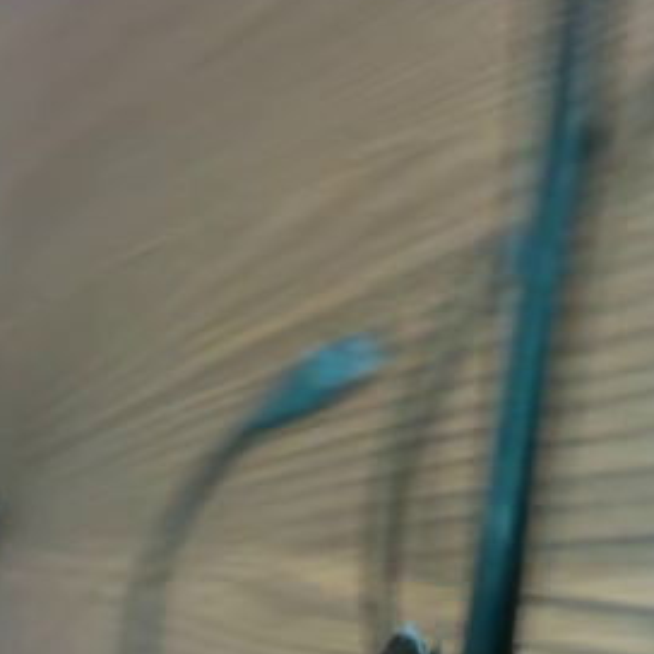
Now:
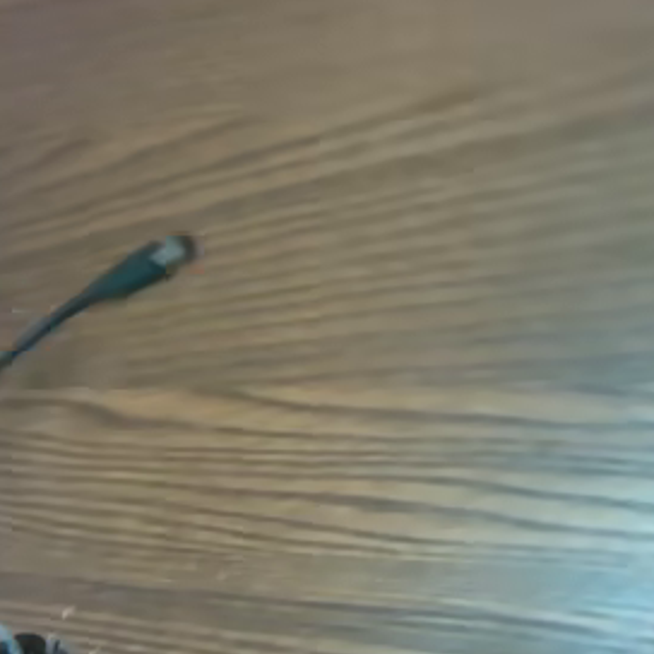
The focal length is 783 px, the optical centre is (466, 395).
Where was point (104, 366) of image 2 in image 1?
[267, 529]
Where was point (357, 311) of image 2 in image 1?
[582, 431]
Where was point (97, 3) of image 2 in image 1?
[225, 54]
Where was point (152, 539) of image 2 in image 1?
out of view
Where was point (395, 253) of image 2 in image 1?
[631, 326]
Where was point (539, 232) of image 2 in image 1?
out of view
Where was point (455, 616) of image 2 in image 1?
out of view
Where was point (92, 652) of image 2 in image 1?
out of view
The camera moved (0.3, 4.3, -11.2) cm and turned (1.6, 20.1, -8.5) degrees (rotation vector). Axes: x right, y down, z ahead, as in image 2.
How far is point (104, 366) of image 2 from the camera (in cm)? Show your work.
In image 1: (267, 529)
Lens distortion: small
Without the rotation = (267, 529) rotated by (-1.6, -20.1, 8.5) degrees = (-95, 518)
Disparity in x = -95 - 104 = -199 px
Pixels from centre = -95 - 466 = -561 px
Depth = (focal length · move right - pixels from centre · move ahead) / disparity = (783 · 0.3 - (-561) · (-11.2)) / (-199) = (234.9 - 6283.2) / (-199) = -6048.3 / (-199) = 30.4 cm
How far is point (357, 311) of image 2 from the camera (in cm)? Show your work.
In image 1: (582, 431)
Lens distortion: small
Without the rotation = (582, 431) rotated by (-1.6, -20.1, 8.5) degrees = (297, 450)
Disparity in y = 450 - 311 = 139 px
Pixels from centre = 450 - 395 = 55 px
Depth = (focal length · move down - pixels from centre · move ahead) / disparity = (783 · 4.3 - 55 · (-11.2)) / 139 = (3366.9 - (-616)) / 139 = 3982.9 / 139 = 28.7 cm
